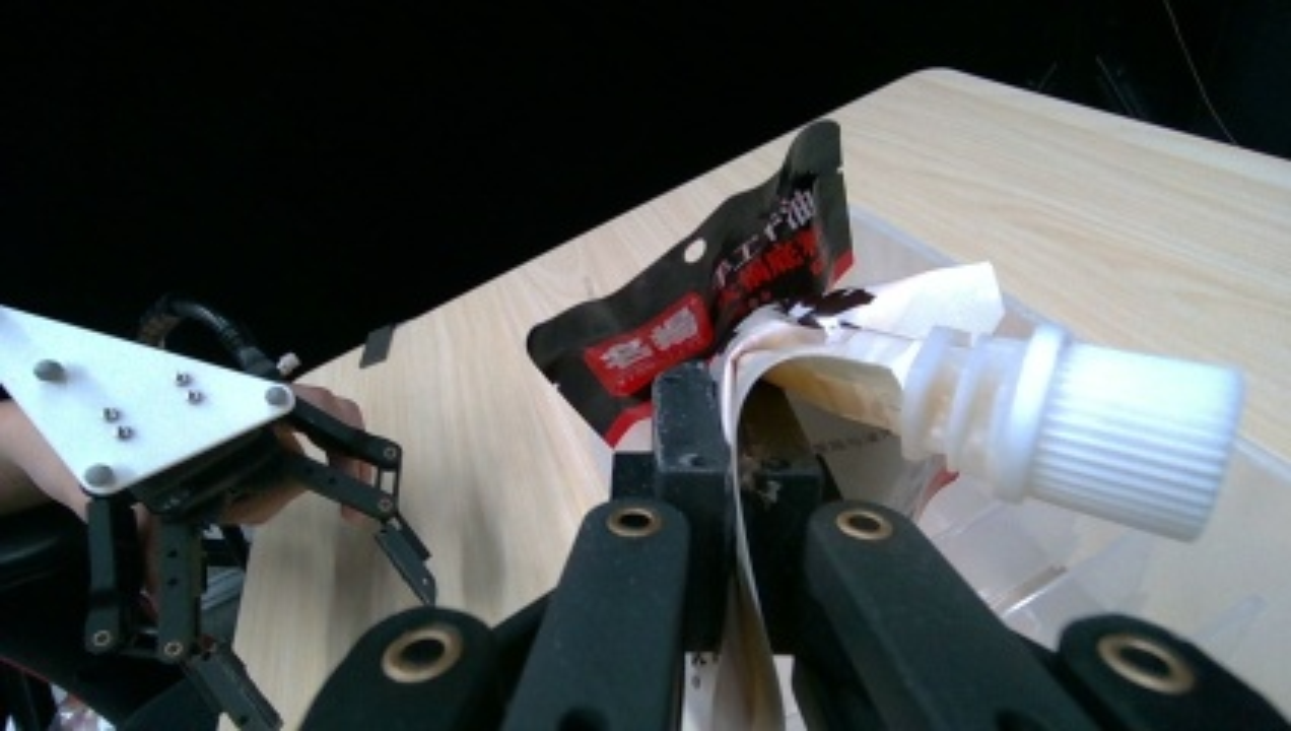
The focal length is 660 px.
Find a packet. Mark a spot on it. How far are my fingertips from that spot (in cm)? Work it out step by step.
Where the fingertips would meet: at (696, 416), depth ≈ 11.2 cm
Packet: at (765, 254), depth ≈ 22.1 cm
Forward = object depth - fingertip depth = 22.1 - 11.2 = 10.9 cm
Right of the fingertips ≈ 3.2 cm
Down from the fingertips ≈ -4.6 cm
Total distance = √(forward² + right² + down²) = √(10.9² + 3.2² + (-4.6)²) = 12.3 cm
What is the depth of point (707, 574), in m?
0.078
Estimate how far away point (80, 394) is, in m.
0.208
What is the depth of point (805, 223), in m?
0.217
